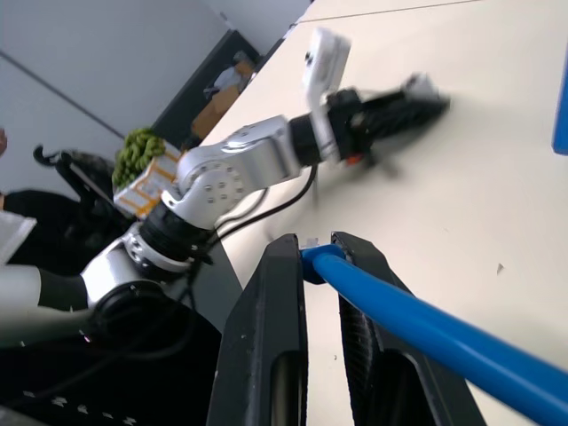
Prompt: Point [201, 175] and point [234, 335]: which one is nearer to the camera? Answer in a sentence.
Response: The nearer one is point [234, 335].

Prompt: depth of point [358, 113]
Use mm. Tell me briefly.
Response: Close to 300 mm.

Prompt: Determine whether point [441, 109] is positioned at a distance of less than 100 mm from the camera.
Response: no

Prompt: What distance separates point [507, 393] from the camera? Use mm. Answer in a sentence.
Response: I'd say 42 mm.

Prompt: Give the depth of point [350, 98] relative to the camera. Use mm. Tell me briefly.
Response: Roughly 300 mm from the viewpoint.

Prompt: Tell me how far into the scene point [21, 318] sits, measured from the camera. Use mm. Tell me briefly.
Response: 292 mm, roughly.

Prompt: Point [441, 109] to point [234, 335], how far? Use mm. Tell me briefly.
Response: roughly 313 mm

